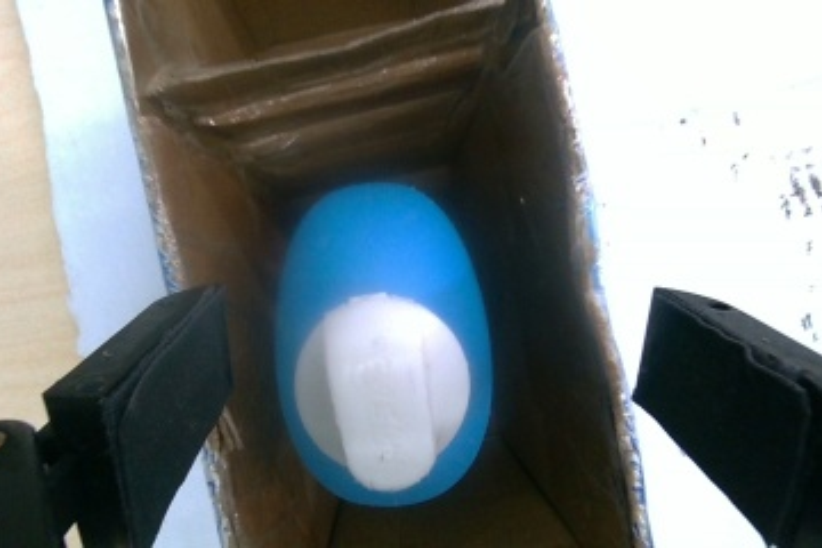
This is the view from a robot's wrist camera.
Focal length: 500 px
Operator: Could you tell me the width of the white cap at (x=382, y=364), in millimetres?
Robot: That'd be about 32 mm.
